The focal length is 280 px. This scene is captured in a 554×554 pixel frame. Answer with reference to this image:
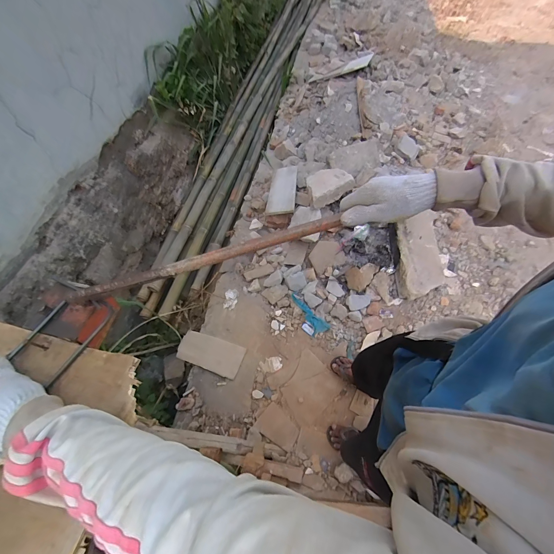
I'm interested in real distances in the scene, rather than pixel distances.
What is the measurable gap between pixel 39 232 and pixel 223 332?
3.209ft

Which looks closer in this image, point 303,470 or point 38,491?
point 38,491

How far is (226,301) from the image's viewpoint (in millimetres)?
1612

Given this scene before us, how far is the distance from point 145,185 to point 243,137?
1039 millimetres

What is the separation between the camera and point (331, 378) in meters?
1.362

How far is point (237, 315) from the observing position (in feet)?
5.122

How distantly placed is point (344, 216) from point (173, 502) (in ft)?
1.304

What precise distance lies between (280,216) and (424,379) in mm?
1376

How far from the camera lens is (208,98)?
90.43 inches

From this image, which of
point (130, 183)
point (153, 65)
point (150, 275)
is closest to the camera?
point (150, 275)

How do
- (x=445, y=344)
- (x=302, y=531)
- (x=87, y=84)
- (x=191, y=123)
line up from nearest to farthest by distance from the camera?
1. (x=302, y=531)
2. (x=445, y=344)
3. (x=87, y=84)
4. (x=191, y=123)

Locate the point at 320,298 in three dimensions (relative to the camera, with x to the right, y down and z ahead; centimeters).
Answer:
(23.5, 11.5, 153.4)

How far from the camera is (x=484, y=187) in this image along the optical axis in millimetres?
366

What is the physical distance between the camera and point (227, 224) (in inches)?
80.48

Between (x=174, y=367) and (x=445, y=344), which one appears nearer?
(x=445, y=344)

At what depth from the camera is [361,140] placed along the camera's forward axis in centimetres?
189.2

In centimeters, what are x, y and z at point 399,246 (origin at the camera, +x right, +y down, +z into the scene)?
(65.9, -16.5, 152.4)

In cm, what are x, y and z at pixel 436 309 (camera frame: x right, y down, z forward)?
(82.9, 16.7, 147.2)

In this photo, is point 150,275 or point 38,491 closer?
point 38,491

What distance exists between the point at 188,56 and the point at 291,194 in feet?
4.446

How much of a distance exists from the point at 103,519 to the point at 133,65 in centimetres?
222.2

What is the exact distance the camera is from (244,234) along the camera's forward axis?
180.4cm

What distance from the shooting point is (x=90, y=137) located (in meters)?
1.509
